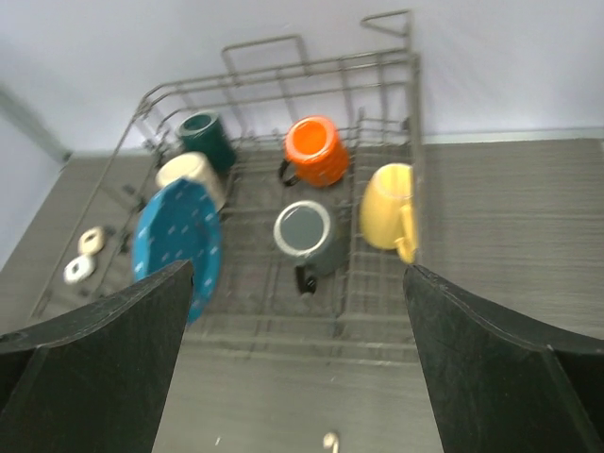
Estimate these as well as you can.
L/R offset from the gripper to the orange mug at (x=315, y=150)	Right: 20 millimetres
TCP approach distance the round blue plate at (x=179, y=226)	223 millimetres
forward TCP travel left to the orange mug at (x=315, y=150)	366 millimetres
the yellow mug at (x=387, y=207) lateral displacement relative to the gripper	Right: 104 millimetres
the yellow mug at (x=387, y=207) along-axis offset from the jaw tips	225 millimetres
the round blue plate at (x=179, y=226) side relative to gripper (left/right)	Left
